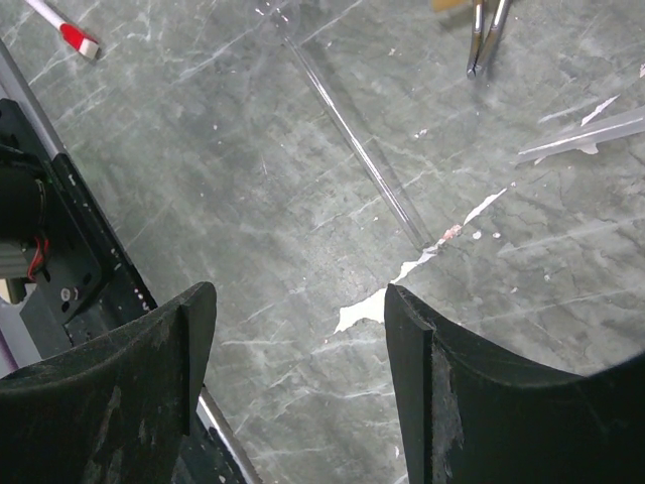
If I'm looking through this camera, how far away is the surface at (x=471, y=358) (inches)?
About 3.2 inches
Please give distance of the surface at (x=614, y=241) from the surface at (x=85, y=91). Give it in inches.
About 14.5 inches
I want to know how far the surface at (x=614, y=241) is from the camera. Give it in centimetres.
About 18.9 centimetres
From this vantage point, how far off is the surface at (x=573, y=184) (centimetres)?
About 19.5 centimetres
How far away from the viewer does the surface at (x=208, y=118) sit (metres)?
About 0.285 metres
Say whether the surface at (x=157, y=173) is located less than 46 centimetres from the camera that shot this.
Yes
